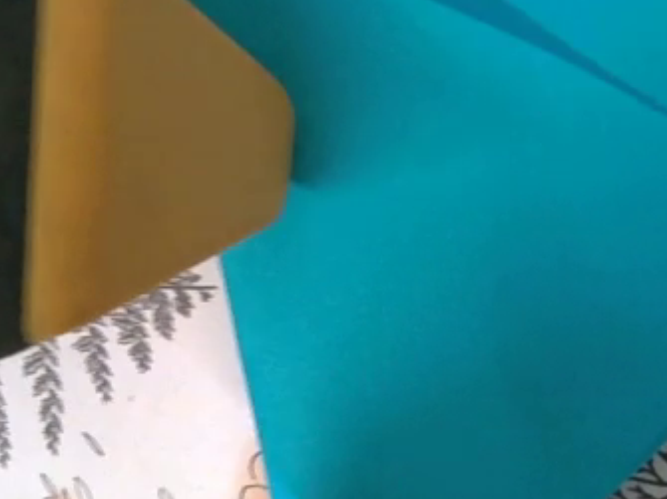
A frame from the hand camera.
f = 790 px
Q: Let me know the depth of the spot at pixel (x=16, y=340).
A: 6.2 centimetres
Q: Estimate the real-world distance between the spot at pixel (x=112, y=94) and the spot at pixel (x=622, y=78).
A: 4.6 centimetres
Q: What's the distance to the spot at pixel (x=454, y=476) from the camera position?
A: 9.0 centimetres
